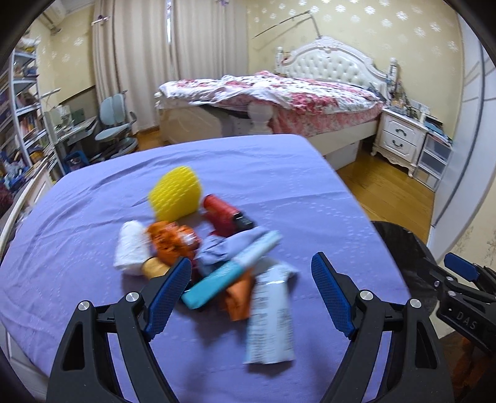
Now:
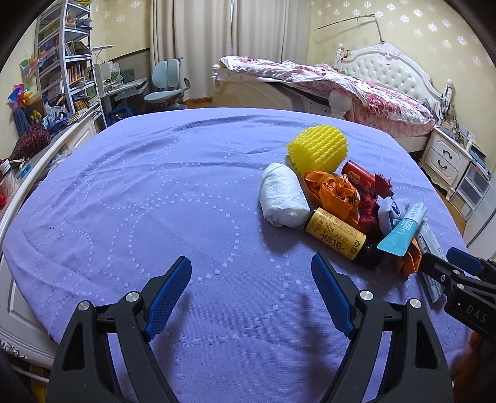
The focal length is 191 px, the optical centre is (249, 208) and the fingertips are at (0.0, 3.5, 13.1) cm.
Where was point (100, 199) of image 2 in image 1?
[44, 261]
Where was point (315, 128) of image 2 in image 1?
[168, 174]
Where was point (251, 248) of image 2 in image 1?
[114, 293]
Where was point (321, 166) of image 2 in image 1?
[164, 214]
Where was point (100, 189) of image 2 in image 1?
[43, 252]
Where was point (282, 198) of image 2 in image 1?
[117, 258]
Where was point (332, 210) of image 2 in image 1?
[163, 258]
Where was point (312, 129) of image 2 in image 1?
[166, 175]
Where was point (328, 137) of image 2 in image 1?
[175, 181]
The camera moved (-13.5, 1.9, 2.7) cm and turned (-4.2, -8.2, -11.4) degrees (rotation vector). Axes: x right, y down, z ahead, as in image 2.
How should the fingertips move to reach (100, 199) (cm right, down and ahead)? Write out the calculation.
Match in image 1: (44, 261)
Lens distortion: too large to triangulate
Depth ≈ 18.1 cm
Right of the camera ≈ -18.2 cm
Down from the camera ≈ -1.2 cm
From the fingertips = (right, down, depth) − fingertips = (-18.2, -1.2, 18.1) − (0.0, 3.5, 13.1) = (-18.2, -4.7, 5.0) cm
Would closing now pinch that exact spot? no
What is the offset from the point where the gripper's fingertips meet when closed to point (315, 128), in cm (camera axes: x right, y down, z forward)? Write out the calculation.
Match in image 1: (168, 174)
Lens distortion: too large to triangulate
Depth ≈ 20.3 cm
Right of the camera ≈ 7.9 cm
Down from the camera ≈ -9.5 cm
From the fingertips = (right, down, depth) − fingertips = (7.9, -9.5, 20.3) − (0.0, 3.5, 13.1) = (7.9, -13.0, 7.2) cm
Would closing now pinch that exact spot? no
